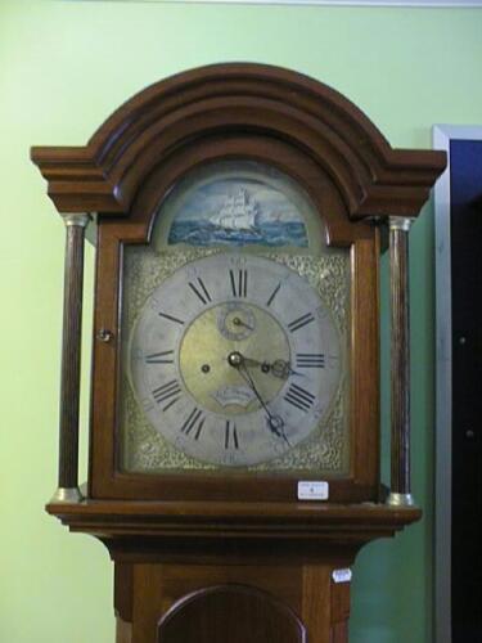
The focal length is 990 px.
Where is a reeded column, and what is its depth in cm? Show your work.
Location: (70, 363)
Edges: (67, 502), (75, 216)
Size in the image = sqrt((75 - 67)^2 + (502 - 216)^2) = 286 px
Physical size: about 36.5 cm
Distance = focal length * physical size / size in the image = 990 * 36.5 / 286 = 126.3 cm
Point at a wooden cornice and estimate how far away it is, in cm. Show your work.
Location: (235, 117)
Edges: (35, 148), (444, 156)
Size in the image = sqrt((444 - 35)^2 + (156 - 148)^2) = 409 px
Physical size: about 52.7 cm
Distance = focal length * physical size / size in the image = 990 * 52.7 / 409 = 127.6 cm
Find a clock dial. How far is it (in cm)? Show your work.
Location: (234, 360)
Edges: (206, 257), (265, 461)
Size in the image = sqrt((265 - 206)^2 + (461 - 257)^2) = 212 px
Physical size: about 27.6 cm
Distance = focal length * physical size / size in the image = 990 * 27.6 / 212 = 128.9 cm
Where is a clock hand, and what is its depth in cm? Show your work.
Location: (247, 377)
Edges: (232, 353), (289, 445)
Size in the image = sqrt((289 - 232)^2 + (445 - 353)^2) = 108 px
Physical size: about 14.2 cm
Distance = focal length * physical size / size in the image = 990 * 14.2 / 108 = 130.2 cm
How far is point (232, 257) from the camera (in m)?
1.30
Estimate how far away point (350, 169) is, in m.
1.27
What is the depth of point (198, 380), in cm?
128.3
